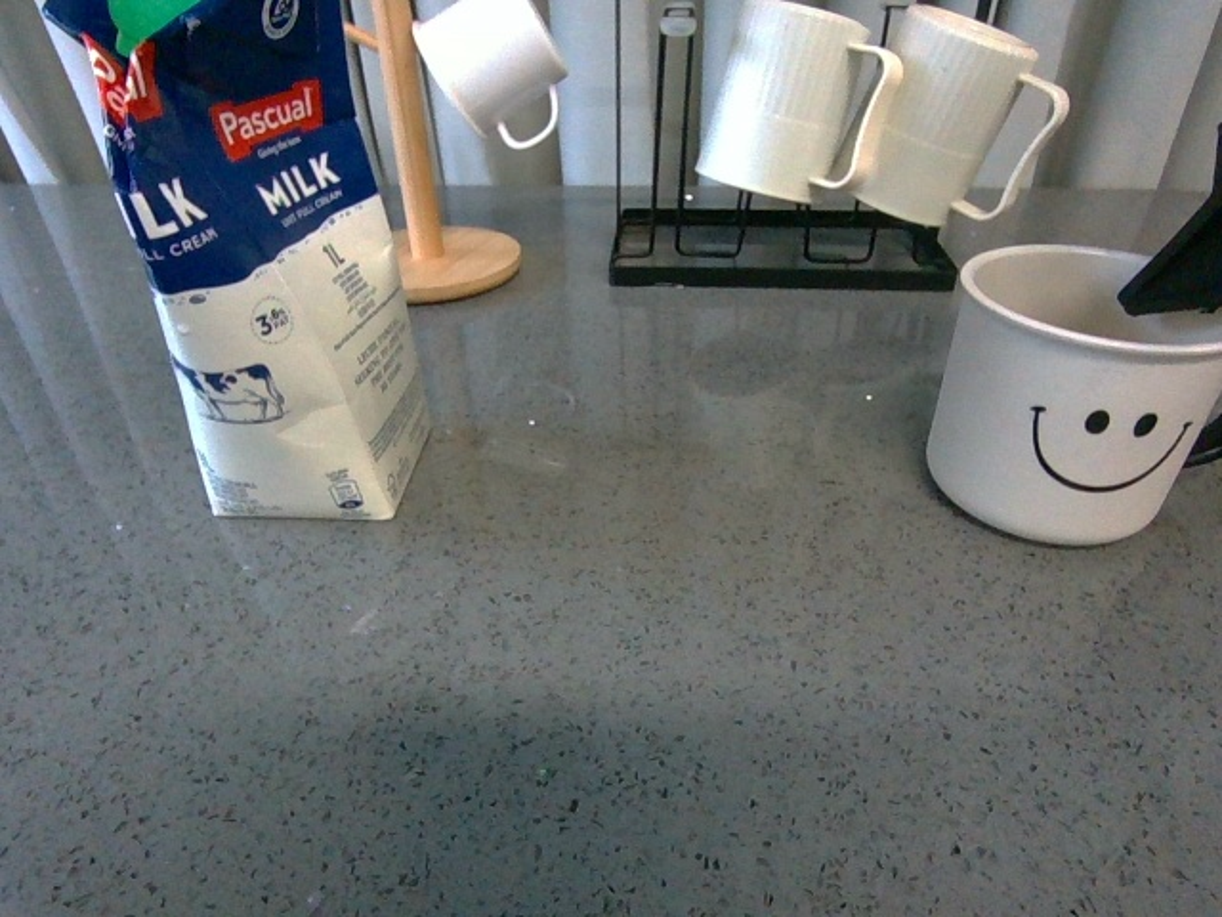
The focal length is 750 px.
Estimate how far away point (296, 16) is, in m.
0.233
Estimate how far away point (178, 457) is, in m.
0.336
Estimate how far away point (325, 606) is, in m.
0.261
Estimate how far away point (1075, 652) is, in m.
0.241
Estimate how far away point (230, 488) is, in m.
0.284
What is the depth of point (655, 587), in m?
0.268
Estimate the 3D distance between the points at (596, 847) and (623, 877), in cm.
1.0
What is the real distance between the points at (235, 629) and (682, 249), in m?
0.376
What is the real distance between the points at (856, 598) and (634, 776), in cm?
10.4
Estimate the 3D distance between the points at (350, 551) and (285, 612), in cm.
3.4
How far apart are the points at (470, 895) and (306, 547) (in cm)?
15.2
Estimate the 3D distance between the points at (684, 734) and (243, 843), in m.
0.121
